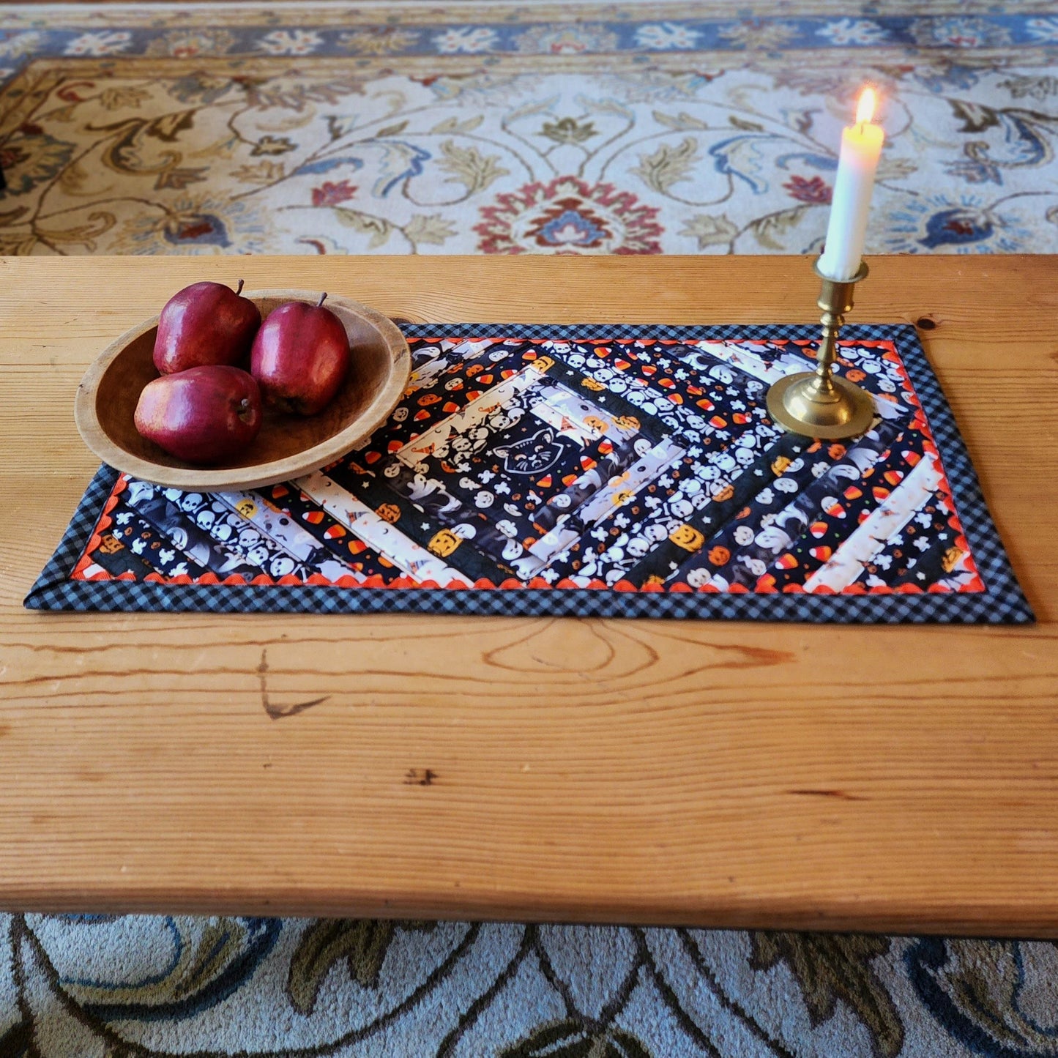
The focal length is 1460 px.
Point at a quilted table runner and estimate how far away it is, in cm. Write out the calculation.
Location: (581, 494)
Opposite edges: (70, 531), (974, 472)
Apparent span = √((974 - 70)² + (531 - 472)²) = 906 px
Real span ≈ 59.0 cm
Depth = focal length · real span / apparent span = 1460 · 59.0 / 906 = 95.1 cm
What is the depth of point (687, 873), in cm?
78.4
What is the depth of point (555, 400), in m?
1.028
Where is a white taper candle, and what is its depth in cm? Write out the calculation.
Location: (853, 192)
Opposite edges: (836, 278), (870, 88)
Apparent span = √((870 - 836)² + (278 - 88)²) = 193 px
Real span ≈ 11.9 cm
Depth = focal length · real span / apparent span = 1460 · 11.9 / 193 = 90.0 cm
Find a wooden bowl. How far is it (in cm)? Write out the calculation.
Location: (277, 430)
Opposite edges: (80, 430), (408, 379)
Apparent span = √((408 - 80)² + (430 - 379)²) = 332 px
Real span ≈ 22.4 cm
Depth = focal length · real span / apparent span = 1460 · 22.4 / 332 = 98.5 cm
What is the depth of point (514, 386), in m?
1.039
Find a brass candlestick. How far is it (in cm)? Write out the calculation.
Location: (821, 384)
Opposite edges: (815, 435), (861, 261)
Apparent span = √((861 - 815)² + (435 - 261)²) = 180 px
Real span ≈ 12.3 cm
Depth = focal length · real span / apparent span = 1460 · 12.3 / 180 = 99.8 cm
